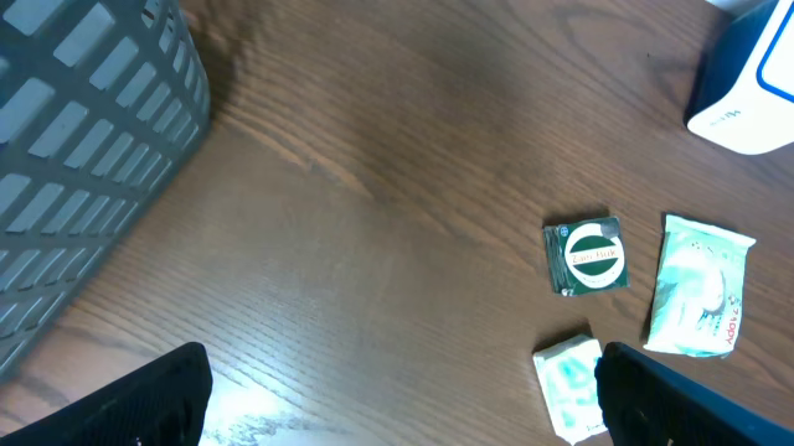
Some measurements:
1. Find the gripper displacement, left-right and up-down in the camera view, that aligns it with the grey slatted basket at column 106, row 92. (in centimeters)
Along its own axes, the gripper should go toward the grey slatted basket at column 106, row 92 by 13 centimetres left and 5 centimetres up.
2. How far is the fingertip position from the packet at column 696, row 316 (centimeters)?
From the end effector fingertips to the packet at column 696, row 316 it is 37 centimetres.
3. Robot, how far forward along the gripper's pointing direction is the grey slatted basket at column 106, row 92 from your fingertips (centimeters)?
The approach-axis offset between the TCP and the grey slatted basket at column 106, row 92 is 11 centimetres.
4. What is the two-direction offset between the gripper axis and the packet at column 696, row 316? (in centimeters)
To line the gripper up with the packet at column 696, row 316 in its own frame, it should move 26 centimetres right and 16 centimetres down.
